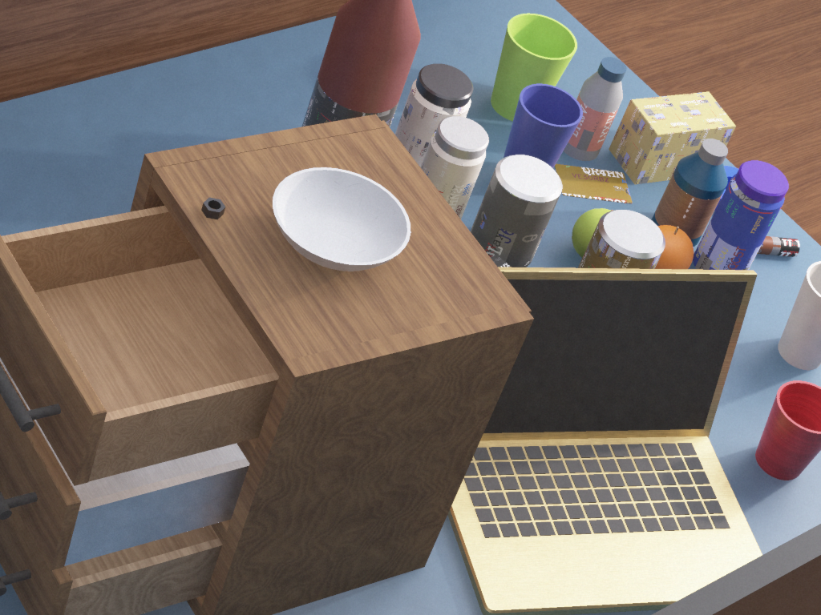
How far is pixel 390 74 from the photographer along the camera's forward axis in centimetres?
216.0

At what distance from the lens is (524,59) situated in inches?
96.11

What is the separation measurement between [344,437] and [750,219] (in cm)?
74.5

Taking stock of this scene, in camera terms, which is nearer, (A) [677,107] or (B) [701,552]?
(B) [701,552]

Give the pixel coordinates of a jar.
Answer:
(742,218)

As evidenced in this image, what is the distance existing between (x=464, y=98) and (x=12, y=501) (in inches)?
31.58

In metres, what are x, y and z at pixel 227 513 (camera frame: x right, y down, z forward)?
(-0.153, 0.172, 1.789)

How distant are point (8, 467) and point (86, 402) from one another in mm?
179

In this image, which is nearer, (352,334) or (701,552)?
(352,334)

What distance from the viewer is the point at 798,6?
451.5 cm

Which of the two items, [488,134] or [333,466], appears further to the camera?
[488,134]

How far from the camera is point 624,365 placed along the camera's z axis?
6.935 feet

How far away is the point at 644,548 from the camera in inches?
81.06

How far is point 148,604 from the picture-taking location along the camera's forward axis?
1.829 meters

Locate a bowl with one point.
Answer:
(340, 219)

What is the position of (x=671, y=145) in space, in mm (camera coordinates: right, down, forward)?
(299, -186, 2463)

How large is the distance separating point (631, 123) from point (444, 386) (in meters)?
0.794

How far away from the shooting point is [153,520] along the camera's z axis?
68.36 inches

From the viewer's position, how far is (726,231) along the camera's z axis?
234.5 centimetres
